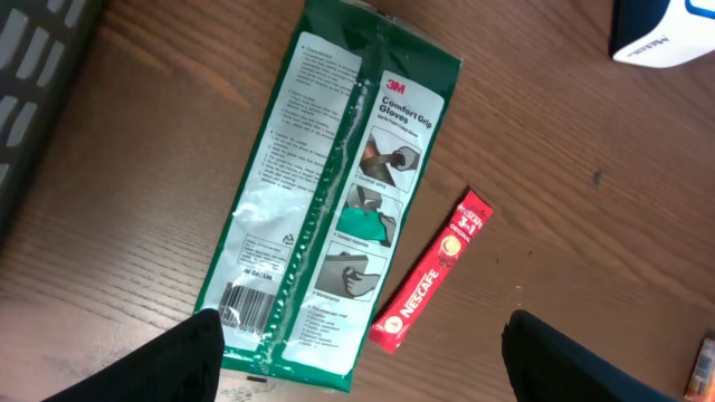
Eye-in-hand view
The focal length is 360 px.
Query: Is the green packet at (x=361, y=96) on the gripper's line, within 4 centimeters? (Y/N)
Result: Y
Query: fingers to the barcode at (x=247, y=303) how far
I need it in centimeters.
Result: 19.6 centimeters
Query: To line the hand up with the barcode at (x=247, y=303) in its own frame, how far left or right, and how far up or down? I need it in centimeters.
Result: left 8.3 centimeters, down 11.3 centimeters
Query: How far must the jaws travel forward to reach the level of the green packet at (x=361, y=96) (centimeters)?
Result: 21.8 centimeters
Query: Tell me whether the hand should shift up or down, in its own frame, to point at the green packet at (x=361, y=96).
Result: up
